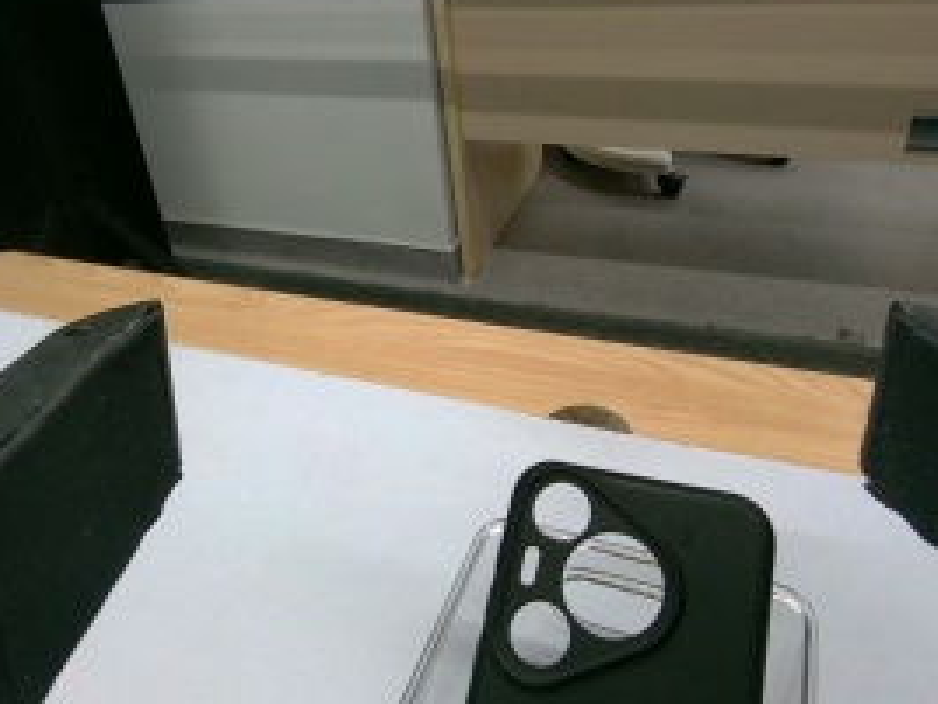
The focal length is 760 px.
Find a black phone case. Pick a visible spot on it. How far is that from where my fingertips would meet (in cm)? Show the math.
Where the fingertips would meet: at (508, 341), depth ~ 11.2 cm
Black phone case: at (694, 660), depth ~ 20.2 cm
Forward = object depth - fingertip depth = 20.2 - 11.2 = 9.0 cm
Right of the fingertips ~ 5.7 cm
Down from the fingertips ~ 9.2 cm
Straight-line distance = sqrt(forward**2 + right**2 + down**2) = sqrt(9.0**2 + 5.7**2 + 9.2**2) = 14.1 cm
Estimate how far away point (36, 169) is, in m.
1.49
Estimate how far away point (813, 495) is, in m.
0.33
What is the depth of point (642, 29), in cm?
127.6
